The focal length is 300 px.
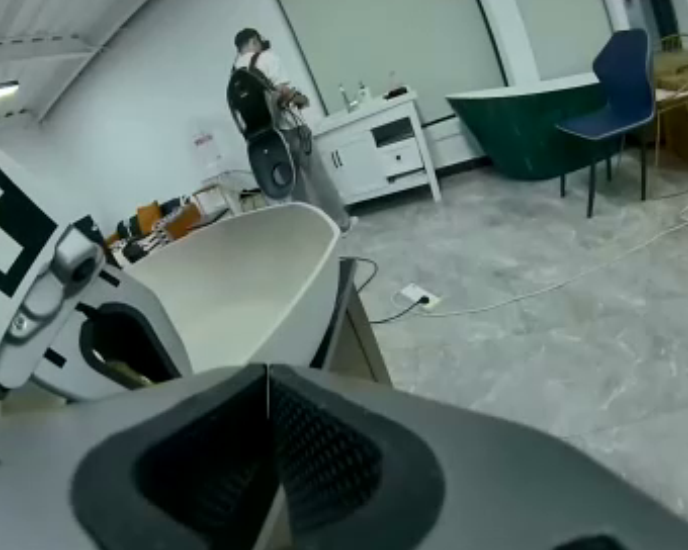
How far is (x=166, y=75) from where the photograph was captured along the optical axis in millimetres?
2295

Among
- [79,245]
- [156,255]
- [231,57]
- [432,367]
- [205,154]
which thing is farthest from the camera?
[205,154]

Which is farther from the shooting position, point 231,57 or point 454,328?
point 231,57

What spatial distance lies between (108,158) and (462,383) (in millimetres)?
4212

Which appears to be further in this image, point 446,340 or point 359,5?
point 359,5

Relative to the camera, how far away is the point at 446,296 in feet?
4.57

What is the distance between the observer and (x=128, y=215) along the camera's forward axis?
336.3 cm

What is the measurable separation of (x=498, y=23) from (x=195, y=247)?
2.66 m

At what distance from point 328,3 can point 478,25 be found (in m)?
1.22

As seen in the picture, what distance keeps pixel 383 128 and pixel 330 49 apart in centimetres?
89.0

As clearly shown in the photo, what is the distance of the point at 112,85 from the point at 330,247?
3940 millimetres

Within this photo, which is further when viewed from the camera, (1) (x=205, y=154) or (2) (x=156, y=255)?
(1) (x=205, y=154)

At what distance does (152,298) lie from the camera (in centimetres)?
19.3

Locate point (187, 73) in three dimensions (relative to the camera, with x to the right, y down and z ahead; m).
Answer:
(-1.453, -1.935, 2.275)

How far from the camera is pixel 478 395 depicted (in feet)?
3.15

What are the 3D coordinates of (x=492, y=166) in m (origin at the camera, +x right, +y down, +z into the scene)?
(1.224, -0.820, 2.337)

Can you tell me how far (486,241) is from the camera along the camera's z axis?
1.60 metres

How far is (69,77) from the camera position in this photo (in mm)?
2181

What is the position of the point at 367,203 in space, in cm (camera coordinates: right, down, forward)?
(21.4, -61.8, 264.4)

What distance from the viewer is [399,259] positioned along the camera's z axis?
1752 millimetres

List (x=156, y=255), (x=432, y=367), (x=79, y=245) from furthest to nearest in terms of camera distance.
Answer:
(x=432, y=367)
(x=156, y=255)
(x=79, y=245)

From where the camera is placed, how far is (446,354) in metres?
1.13

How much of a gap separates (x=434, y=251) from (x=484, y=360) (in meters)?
0.77
